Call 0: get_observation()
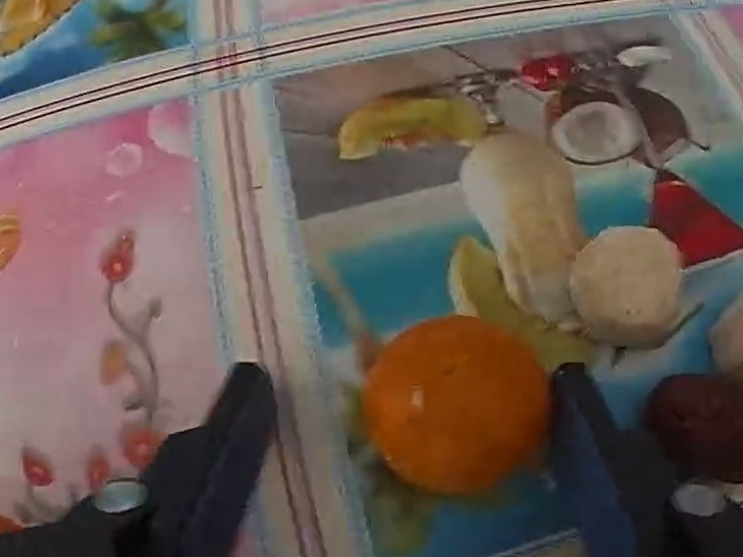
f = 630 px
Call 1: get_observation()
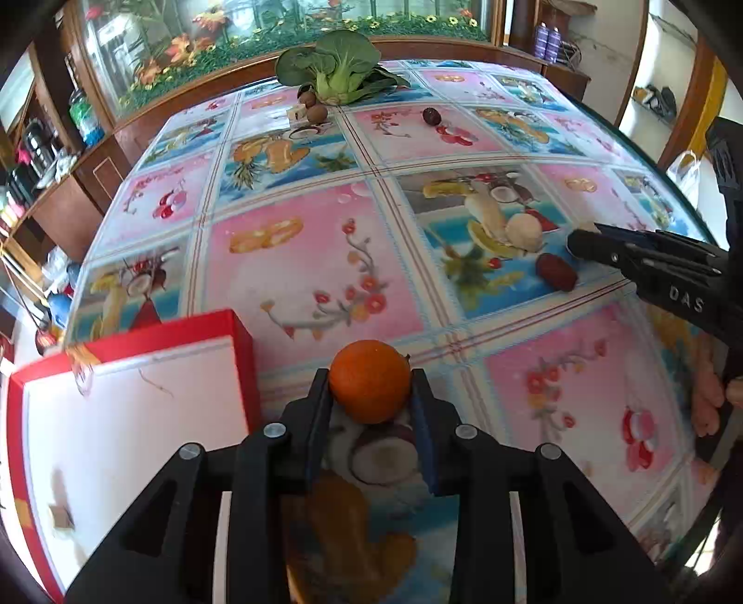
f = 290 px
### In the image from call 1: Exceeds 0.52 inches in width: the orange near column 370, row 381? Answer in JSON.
{"estimate": true}

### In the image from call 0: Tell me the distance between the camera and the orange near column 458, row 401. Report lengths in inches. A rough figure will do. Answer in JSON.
{"estimate_in": 4}

